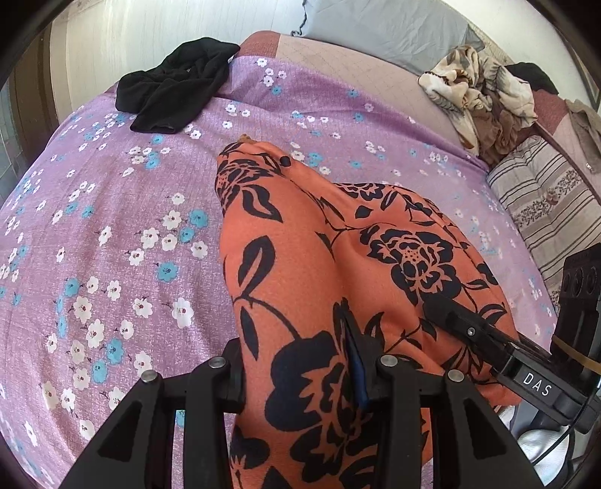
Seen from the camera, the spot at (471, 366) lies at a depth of 10.8 cm.
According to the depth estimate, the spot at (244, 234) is 10.2 cm from the camera.
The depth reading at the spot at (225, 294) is 19.6 cm.
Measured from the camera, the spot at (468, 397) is 5.1 cm away.
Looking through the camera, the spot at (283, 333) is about 7.5 cm away.
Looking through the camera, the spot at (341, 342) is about 8.4 cm away.
